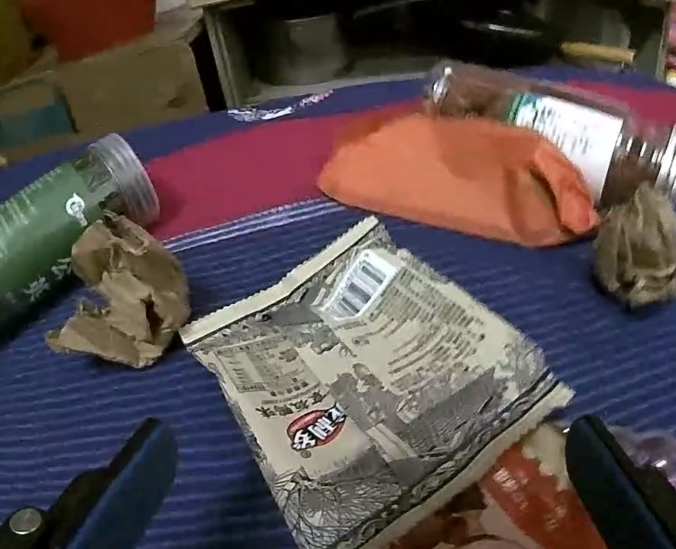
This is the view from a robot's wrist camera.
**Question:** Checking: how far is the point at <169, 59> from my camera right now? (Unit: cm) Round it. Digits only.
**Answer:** 52

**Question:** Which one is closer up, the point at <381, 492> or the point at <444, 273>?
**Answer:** point at <381, 492>

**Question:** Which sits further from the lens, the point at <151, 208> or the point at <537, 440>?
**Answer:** point at <151, 208>

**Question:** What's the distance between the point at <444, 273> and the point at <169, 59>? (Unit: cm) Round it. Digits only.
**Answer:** 49

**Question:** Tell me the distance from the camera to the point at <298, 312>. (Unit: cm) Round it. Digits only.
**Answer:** 19

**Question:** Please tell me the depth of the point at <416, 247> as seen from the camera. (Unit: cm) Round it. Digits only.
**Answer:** 22

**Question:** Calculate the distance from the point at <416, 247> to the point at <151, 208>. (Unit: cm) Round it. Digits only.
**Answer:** 14

